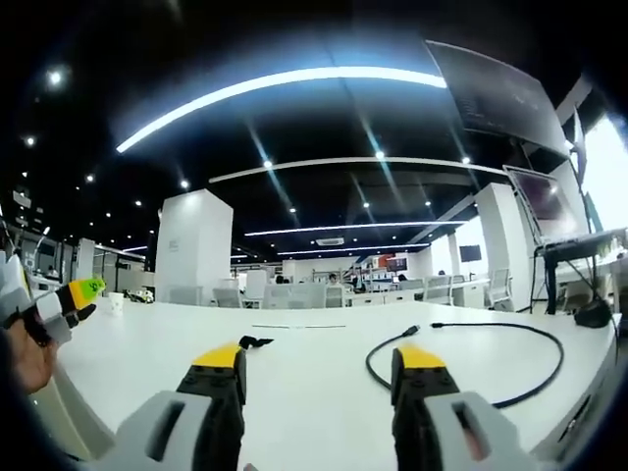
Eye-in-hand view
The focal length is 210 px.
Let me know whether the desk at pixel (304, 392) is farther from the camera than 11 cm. Yes.
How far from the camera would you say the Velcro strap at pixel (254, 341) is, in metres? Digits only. 0.363
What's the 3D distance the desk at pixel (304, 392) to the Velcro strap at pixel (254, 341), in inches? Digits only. 8.1
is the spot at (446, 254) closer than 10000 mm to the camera Yes.
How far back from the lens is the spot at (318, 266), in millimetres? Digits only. 5573
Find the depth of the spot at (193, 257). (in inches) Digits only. 109.0
